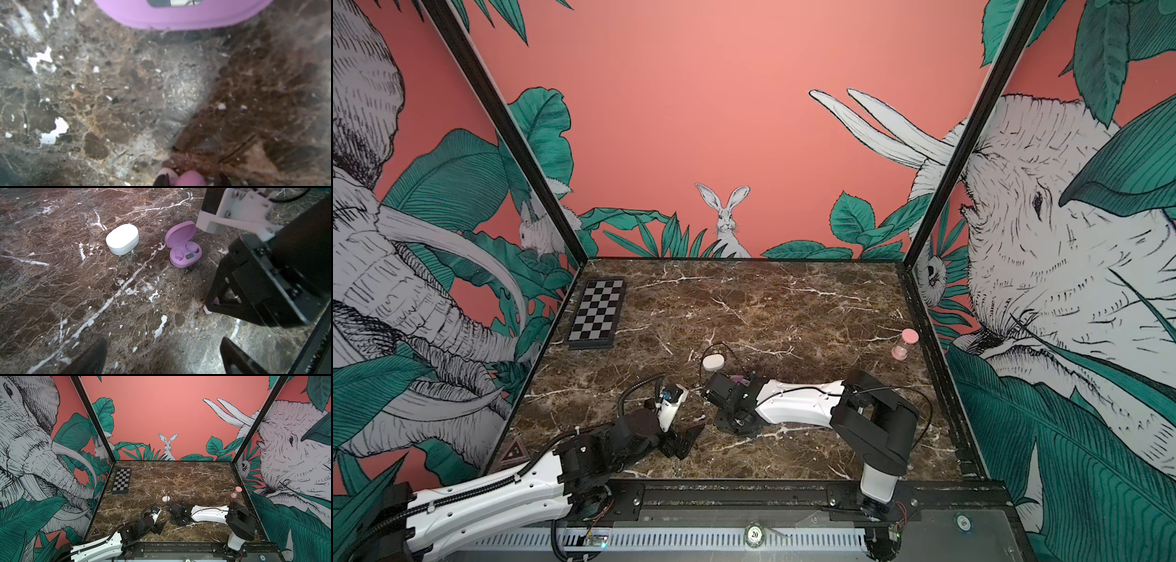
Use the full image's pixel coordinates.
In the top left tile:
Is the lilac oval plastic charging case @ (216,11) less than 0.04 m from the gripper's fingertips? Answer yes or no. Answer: No.
